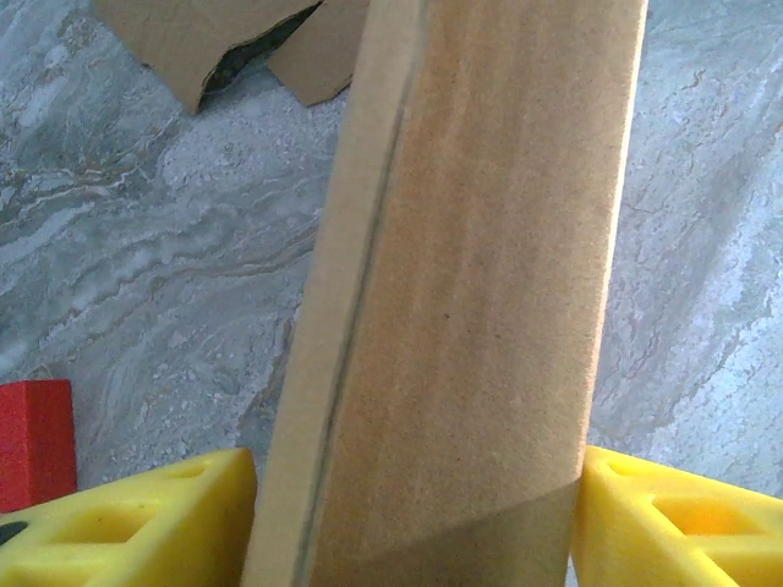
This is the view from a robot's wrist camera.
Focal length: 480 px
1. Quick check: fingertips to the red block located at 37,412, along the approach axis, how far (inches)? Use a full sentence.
The along-axis distance from the fingertips to the red block located at 37,412 works out to 4.6 in.
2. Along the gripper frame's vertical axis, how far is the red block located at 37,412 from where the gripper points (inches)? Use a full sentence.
The gripper's vertical error to the red block located at 37,412, expressed in its own frame, is 3.3 in down.
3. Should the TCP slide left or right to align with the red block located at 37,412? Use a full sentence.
Measured against the claw, the red block located at 37,412 lies left.
